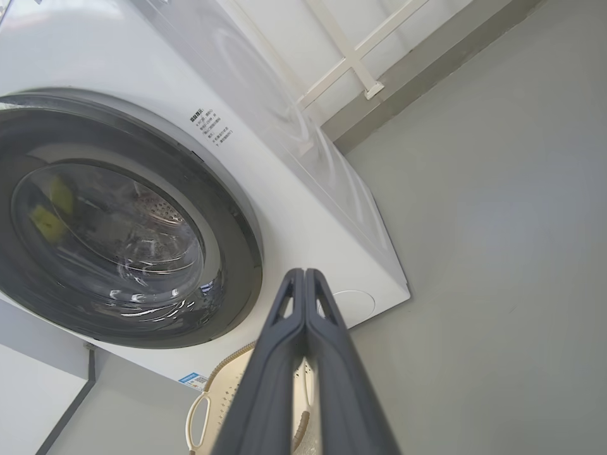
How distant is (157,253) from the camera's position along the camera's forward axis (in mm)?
545

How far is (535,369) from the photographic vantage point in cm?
40.2

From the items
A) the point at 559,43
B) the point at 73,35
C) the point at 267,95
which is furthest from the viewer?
the point at 559,43

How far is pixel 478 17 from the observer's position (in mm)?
975

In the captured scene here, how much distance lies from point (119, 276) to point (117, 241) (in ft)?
0.253

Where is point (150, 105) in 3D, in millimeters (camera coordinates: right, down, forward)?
(-178, -143, 354)

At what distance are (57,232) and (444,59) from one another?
1140 millimetres

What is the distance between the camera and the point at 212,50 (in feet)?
1.360

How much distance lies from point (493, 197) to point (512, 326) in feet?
0.892

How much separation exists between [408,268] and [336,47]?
32.42 inches

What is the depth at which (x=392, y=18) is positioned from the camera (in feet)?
3.319

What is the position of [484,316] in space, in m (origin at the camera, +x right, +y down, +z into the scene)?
(0.284, 0.140, 0.489)

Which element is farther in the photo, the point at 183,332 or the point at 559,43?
the point at 559,43

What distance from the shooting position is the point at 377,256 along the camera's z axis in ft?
1.734

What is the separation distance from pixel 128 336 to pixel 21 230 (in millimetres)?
254

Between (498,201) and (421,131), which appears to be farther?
(421,131)

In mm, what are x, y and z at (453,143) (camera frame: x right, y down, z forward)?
(389, -218, 813)

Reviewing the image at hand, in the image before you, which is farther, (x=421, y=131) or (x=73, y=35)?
(x=421, y=131)

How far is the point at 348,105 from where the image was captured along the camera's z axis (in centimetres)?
120.2

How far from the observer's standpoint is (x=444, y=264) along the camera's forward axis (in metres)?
0.601

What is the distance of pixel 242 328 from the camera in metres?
0.610

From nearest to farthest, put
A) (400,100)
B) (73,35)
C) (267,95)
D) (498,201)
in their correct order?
(73,35) → (267,95) → (498,201) → (400,100)

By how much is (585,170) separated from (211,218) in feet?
2.026
